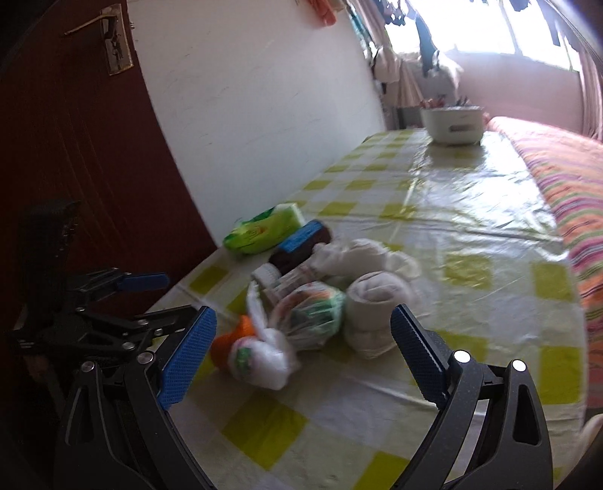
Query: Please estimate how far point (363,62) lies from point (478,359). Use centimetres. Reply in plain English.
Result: Straight-line distance, point (363,62) to point (478,359): 172 centimetres.
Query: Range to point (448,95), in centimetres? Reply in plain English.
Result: From where the picture was taken, point (448,95) is about 136 centimetres away.
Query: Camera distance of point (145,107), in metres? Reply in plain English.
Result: From the viewpoint of this photo, point (145,107) is 0.28 metres away.
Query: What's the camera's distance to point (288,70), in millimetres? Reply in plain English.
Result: Relative to the camera, point (288,70) sits at a depth of 717 millimetres.
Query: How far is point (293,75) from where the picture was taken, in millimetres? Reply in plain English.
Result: The distance between the lens and point (293,75) is 739 millimetres.
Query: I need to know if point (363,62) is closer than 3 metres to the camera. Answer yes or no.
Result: yes
